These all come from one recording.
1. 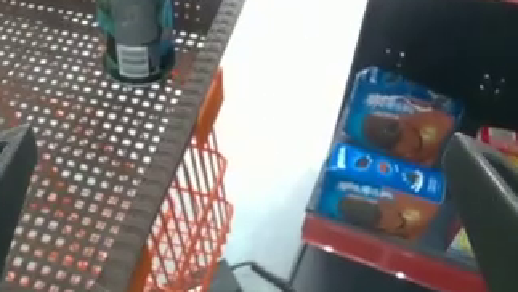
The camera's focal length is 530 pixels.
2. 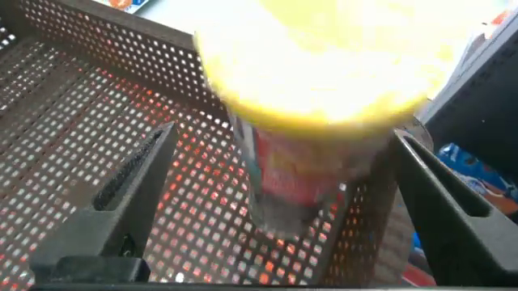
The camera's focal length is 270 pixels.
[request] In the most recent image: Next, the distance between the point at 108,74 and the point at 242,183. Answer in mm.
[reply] 242 millimetres
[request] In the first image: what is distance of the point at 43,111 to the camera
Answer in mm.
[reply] 428 millimetres
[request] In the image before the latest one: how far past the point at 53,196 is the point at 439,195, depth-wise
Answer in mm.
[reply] 254 millimetres
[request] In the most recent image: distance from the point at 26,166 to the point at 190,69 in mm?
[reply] 219 millimetres
